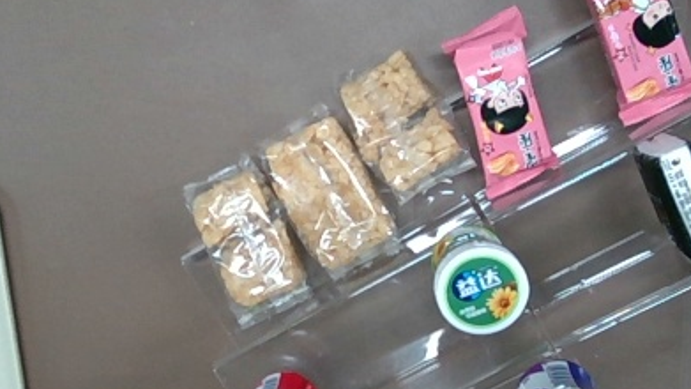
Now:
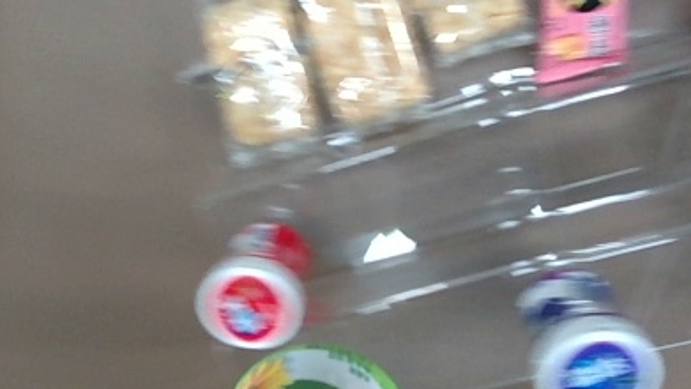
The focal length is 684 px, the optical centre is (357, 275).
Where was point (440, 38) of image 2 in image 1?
[397, 180]
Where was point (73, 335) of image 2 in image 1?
out of view
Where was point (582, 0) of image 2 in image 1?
[506, 124]
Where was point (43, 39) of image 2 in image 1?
[61, 252]
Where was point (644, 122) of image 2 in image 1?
[598, 210]
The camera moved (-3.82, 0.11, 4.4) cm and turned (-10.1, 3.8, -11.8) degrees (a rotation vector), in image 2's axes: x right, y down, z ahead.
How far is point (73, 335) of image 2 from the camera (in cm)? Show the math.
In image 1: out of view, so can't triangulate
Depth by eye ≈ 61.6 cm
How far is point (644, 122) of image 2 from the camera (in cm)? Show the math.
In image 1: (598, 210)
Lens distortion: small
Without the rotation = (598, 210) rotated by (10.1, -3.8, 11.8) degrees = (574, 136)
Disparity in x = 574 − 644 = -70 px
Pixels from centre = 574 − 357 = 217 px
Depth = (focal length × move right − pixels from centre × move ahead) / disparity = (684 × (-3.82) − 217 × 4.4) / (-70) = (-2612.88 − 954.8) / (-70) = -3567.68 / (-70) = 51.0 cm
